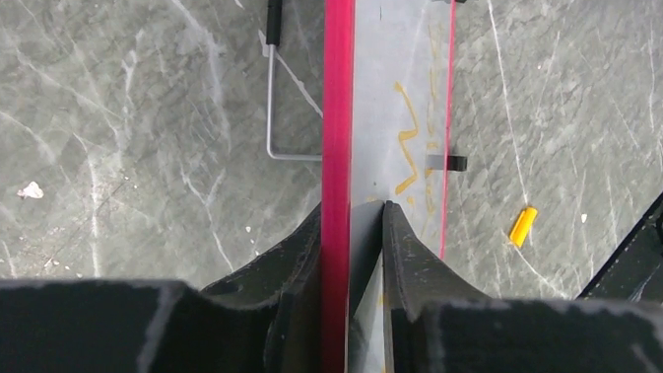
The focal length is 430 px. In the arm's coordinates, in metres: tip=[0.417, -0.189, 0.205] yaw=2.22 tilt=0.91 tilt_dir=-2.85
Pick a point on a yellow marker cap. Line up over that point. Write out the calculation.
Yellow marker cap: at (519, 232)
Spot straight below the gripper: (267, 170)
Error right in the image ≈ 0.253 m
Error up in the image ≈ -0.069 m
Image right, in the arm's axes = (cos(yaw), sin(yaw)) = (cos(2.22), sin(2.22)) = (-0.605, 0.797)
Image up, in the arm's axes = (-sin(yaw), cos(yaw)) = (-0.797, -0.605)
Move = error right · image right + error up · image up = 0.253 · (-0.605, 0.797) + (-0.069) · (-0.797, -0.605) = (-0.098, 0.243) m
Goal = tip + move = (0.417, -0.189) + (-0.098, 0.243) = (0.319, 0.054) m
Length of the move = √((-0.098)² + 0.243²) = 0.262 m
Lined up already (within 0.02 m)? 0.262 ≥ 0.02, so no
